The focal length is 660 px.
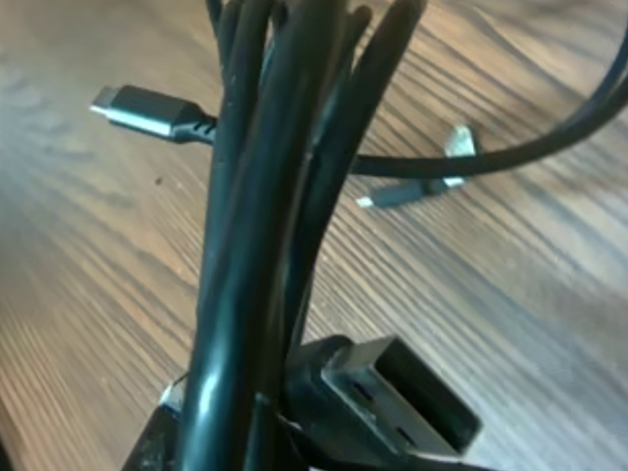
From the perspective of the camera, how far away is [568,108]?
8.55 inches

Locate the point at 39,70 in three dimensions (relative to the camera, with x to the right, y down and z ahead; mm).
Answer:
(-177, -107, 404)

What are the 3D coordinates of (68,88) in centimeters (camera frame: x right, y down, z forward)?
(-15.0, -9.0, 38.4)

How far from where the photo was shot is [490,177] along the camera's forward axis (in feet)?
0.760

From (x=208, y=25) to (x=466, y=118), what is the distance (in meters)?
0.142

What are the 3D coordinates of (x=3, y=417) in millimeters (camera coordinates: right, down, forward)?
(-206, 121, 421)

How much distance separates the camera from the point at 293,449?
3.16 inches

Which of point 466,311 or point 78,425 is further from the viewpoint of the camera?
point 78,425

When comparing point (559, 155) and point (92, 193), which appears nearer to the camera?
point (559, 155)

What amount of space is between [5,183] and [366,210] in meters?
0.283

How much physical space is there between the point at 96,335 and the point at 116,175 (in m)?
0.091

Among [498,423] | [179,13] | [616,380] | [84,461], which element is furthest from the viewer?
[84,461]

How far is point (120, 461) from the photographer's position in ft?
1.130

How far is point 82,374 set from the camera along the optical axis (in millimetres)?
368

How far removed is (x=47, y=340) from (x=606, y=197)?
1.040 ft

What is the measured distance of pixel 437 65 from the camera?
9.58 inches

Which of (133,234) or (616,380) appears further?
(133,234)

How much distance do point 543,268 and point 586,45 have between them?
7.2cm

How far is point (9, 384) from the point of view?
0.416m

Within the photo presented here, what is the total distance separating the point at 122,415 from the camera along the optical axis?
34.4 cm

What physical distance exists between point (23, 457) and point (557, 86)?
0.371 meters

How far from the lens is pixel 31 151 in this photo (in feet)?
1.332

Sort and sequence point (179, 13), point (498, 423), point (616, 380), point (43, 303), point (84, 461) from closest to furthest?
point (616, 380), point (498, 423), point (179, 13), point (84, 461), point (43, 303)
